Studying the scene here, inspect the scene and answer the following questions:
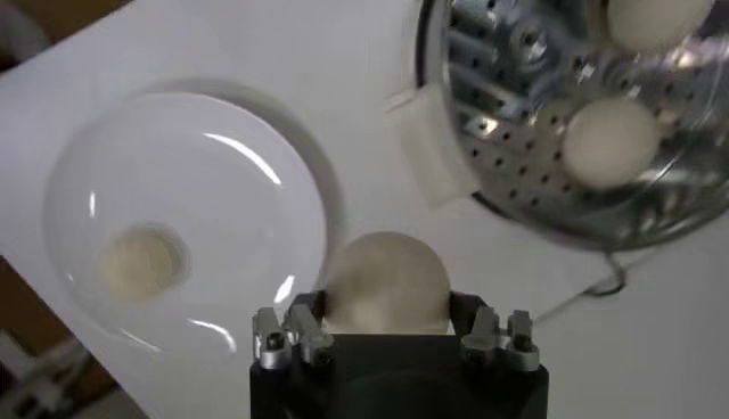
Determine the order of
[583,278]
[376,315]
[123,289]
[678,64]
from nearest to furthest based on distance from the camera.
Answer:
[376,315]
[678,64]
[123,289]
[583,278]

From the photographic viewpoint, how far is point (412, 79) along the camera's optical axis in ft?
1.49

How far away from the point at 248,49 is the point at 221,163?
13.4 centimetres

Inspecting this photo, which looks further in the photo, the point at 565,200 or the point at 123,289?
the point at 123,289

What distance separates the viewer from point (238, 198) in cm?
45.6

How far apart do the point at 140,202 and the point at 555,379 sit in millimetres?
652

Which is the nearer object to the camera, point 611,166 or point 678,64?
point 611,166

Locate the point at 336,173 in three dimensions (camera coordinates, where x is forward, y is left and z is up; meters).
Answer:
(0.468, 0.040, 0.047)

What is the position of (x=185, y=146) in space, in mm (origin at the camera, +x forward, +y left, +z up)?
(433, 214, 76)

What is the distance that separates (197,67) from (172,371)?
39.6cm

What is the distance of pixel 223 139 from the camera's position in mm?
433

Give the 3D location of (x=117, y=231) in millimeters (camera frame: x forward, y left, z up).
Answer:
(448, 304, -25)

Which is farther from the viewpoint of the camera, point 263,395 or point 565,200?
point 565,200

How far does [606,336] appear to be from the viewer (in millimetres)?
583

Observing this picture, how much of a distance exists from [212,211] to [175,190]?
0.157ft

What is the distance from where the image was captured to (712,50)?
0.33 metres

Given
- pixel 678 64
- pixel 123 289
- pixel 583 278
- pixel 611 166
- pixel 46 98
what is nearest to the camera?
pixel 611 166

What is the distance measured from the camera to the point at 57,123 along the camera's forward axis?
1.356ft

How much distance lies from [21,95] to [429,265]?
47.7 centimetres

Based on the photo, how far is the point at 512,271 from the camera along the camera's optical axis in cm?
53.4

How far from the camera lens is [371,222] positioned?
1.607 ft

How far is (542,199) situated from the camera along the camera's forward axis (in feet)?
1.14

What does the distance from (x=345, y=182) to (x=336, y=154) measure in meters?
0.04
